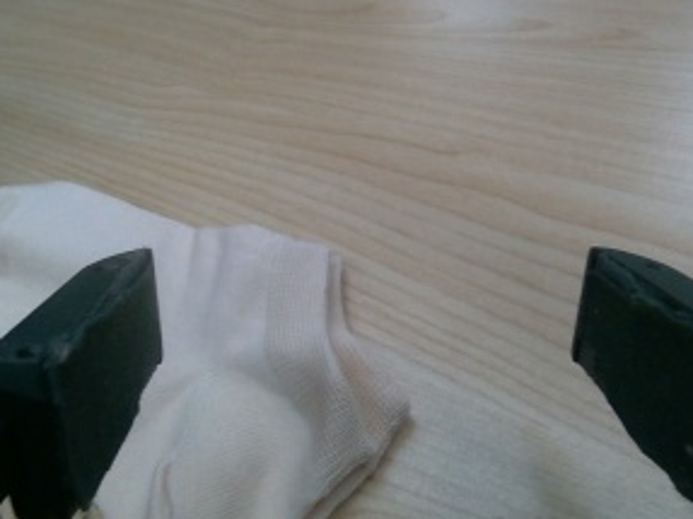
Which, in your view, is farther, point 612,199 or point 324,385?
point 612,199

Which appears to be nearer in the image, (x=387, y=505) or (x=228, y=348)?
(x=387, y=505)

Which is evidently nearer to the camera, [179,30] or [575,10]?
[575,10]

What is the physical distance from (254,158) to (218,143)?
0.075 feet

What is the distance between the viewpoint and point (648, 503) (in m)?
0.118

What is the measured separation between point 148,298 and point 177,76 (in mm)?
218

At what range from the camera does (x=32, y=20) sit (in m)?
0.362

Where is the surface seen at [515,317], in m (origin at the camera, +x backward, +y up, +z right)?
(-0.151, -0.016, 0.048)

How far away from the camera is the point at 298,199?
7.75 inches

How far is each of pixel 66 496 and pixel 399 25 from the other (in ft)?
0.836

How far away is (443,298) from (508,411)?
0.125 ft

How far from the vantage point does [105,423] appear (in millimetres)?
73

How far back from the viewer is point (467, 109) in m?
0.212

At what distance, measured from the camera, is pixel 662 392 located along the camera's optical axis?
76 millimetres

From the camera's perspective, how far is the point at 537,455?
0.128 m

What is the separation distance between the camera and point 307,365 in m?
0.142

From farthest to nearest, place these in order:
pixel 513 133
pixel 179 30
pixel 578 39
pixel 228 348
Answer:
pixel 179 30 > pixel 578 39 > pixel 513 133 > pixel 228 348

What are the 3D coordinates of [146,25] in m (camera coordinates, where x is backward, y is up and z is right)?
(-0.319, 0.147, -0.125)

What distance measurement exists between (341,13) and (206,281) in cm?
18.6

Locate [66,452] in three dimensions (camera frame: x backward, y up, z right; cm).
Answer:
(-6.3, -2.4, -3.4)

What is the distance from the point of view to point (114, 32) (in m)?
0.322

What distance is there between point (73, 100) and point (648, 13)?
0.285 meters

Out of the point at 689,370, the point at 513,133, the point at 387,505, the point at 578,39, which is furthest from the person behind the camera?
the point at 578,39
